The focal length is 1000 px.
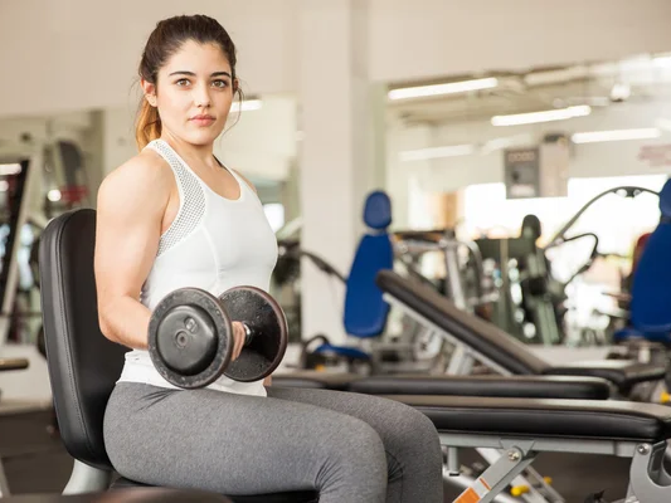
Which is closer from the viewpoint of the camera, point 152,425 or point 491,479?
point 152,425

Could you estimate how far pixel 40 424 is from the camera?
5947 mm

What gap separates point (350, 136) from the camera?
6.47m

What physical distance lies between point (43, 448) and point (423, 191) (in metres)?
3.22

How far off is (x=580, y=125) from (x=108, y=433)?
5.42 meters

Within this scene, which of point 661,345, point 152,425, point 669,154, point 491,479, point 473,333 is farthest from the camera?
point 669,154

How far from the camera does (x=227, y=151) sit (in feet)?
24.4

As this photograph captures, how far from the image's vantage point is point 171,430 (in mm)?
1354

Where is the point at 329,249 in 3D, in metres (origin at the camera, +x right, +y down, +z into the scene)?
(-0.04, -0.01, 6.54)

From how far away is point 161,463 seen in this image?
1.36 m

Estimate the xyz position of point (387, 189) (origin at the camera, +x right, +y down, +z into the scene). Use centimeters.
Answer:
(35, -43, 685)

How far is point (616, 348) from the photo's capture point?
5321mm

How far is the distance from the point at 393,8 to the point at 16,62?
305 centimetres

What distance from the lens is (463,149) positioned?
6.82 metres

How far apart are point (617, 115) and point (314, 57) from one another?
1976 millimetres

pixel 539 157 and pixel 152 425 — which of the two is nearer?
pixel 152 425

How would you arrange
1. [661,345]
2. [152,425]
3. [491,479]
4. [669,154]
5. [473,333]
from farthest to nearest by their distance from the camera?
1. [669,154]
2. [661,345]
3. [473,333]
4. [491,479]
5. [152,425]

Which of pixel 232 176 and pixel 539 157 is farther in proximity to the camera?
pixel 539 157

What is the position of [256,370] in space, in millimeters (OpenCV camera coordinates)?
(-112, 168, 1413)

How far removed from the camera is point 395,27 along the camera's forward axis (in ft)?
21.6

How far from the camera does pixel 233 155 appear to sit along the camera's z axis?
295 inches

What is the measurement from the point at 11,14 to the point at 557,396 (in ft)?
21.2

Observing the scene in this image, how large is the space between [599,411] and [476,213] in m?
4.93
